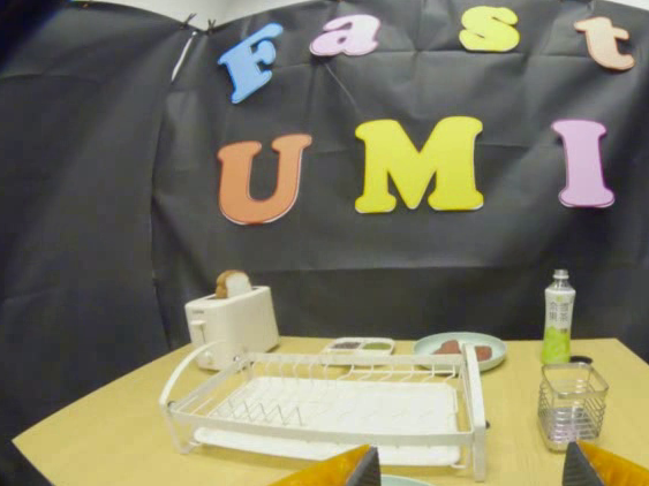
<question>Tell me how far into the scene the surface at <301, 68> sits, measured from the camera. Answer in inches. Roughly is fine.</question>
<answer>44 in</answer>
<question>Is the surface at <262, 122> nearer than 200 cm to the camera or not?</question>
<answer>yes</answer>
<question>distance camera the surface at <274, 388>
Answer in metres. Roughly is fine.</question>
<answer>0.61 m</answer>
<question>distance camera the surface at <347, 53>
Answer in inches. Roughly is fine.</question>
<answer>42 in</answer>
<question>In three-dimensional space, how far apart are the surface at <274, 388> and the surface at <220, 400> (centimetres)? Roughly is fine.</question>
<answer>10 cm</answer>
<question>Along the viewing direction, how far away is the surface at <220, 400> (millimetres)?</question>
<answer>561 mm</answer>
